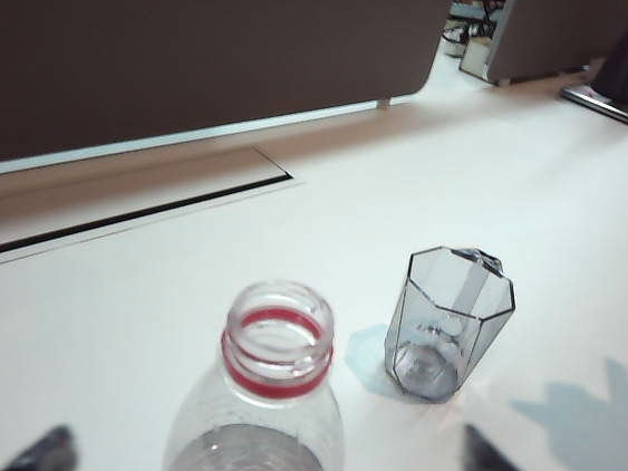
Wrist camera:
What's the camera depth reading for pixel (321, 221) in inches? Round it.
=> 23
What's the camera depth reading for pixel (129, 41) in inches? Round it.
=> 22
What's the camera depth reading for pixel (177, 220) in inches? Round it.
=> 22
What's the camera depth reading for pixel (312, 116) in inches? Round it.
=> 34
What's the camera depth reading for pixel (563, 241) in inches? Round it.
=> 25
